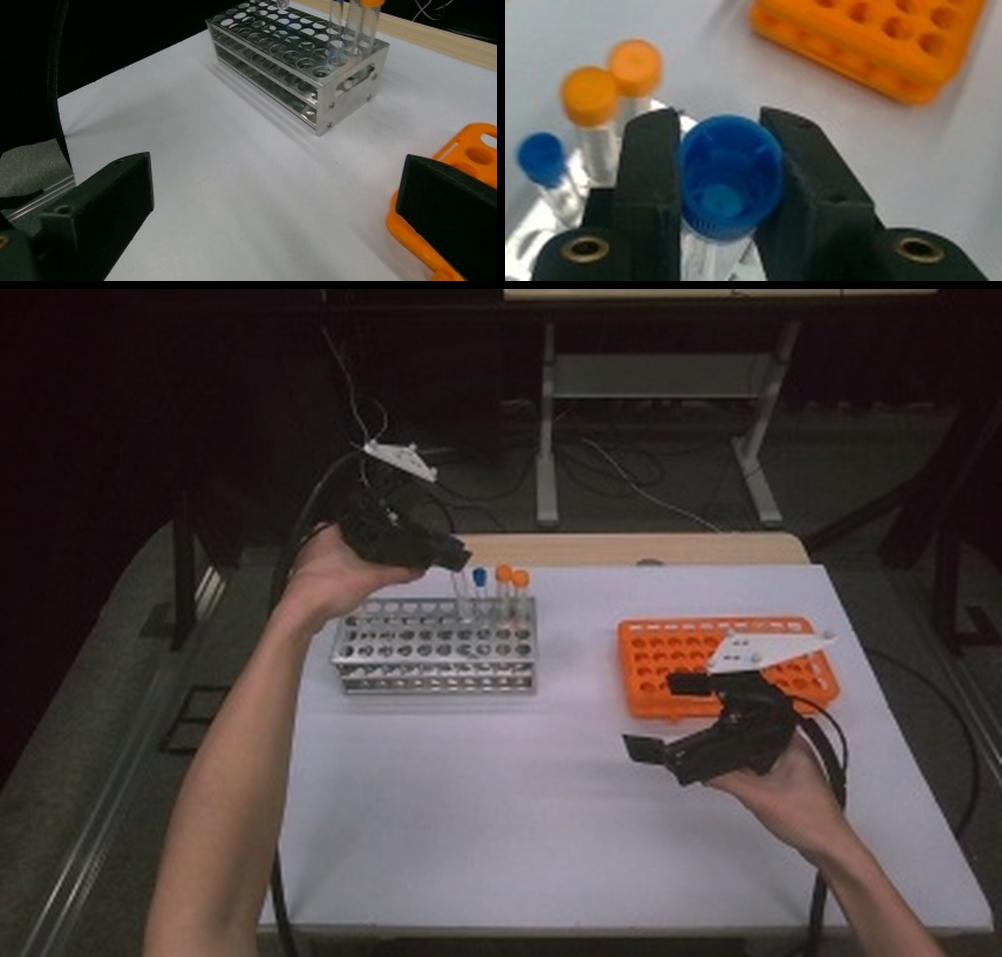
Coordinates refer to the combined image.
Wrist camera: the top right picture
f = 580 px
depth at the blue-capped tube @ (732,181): 0.093 meters
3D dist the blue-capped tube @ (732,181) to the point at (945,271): 0.034 meters
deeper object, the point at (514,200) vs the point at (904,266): the point at (514,200)
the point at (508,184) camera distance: 0.309 meters
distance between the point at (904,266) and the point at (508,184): 0.283 meters
